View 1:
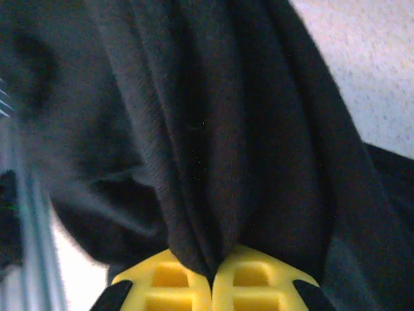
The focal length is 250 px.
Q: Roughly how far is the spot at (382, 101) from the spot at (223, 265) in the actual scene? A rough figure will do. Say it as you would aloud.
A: Twelve inches.
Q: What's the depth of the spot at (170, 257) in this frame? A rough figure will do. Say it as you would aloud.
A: Three inches.
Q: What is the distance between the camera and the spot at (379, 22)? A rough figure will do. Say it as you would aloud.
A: Fourteen inches.
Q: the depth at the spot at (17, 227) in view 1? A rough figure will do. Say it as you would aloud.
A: Fourteen inches.
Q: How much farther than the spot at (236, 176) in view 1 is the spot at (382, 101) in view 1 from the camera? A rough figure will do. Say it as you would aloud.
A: Eight inches.
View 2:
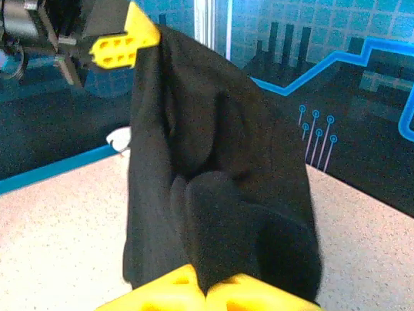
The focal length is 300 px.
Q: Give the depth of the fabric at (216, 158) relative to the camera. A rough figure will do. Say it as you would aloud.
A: Ten inches.
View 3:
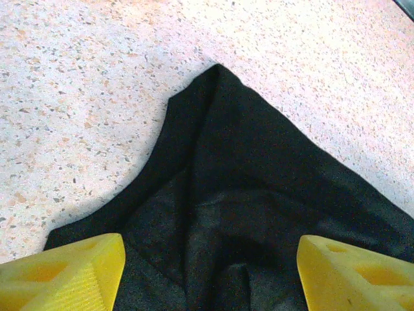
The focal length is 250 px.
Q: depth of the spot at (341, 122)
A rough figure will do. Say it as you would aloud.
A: Eleven inches.
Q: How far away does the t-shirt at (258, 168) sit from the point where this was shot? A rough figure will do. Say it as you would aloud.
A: Nine inches.
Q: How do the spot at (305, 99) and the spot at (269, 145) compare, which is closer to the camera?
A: The spot at (269, 145).
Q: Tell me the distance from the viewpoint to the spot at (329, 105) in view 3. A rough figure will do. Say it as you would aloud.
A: Eleven inches.
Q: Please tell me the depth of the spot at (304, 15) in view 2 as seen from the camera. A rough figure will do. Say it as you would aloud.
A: Twenty-five inches.
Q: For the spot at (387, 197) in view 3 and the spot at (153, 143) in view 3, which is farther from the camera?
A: The spot at (387, 197) in view 3.
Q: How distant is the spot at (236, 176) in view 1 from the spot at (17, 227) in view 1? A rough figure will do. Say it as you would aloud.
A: Seventeen inches.
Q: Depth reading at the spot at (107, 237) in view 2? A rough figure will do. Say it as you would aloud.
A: Twenty-one inches.
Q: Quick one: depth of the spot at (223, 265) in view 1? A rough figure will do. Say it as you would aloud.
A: Three inches.
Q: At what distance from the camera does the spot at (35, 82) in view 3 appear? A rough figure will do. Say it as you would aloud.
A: Seven inches.
